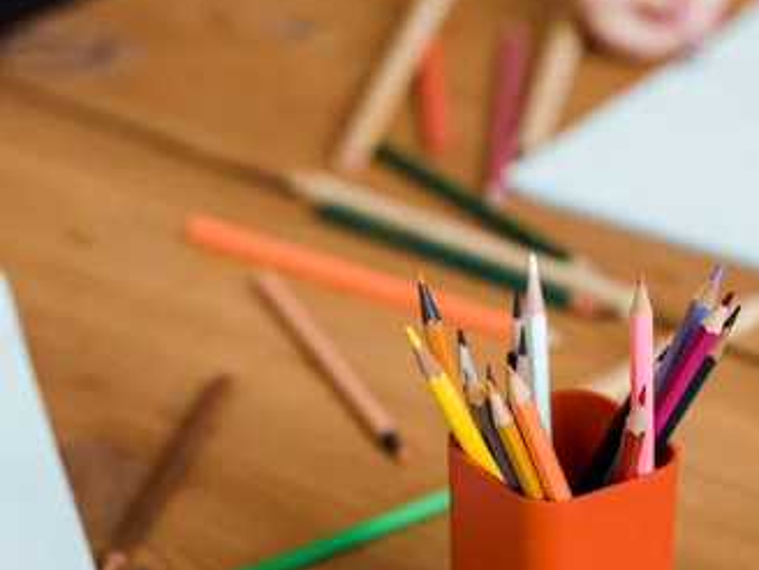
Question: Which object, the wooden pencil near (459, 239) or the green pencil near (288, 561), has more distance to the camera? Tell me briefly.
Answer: It's the wooden pencil.

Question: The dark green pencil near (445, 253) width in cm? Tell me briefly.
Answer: I'd put it at 0.6cm.

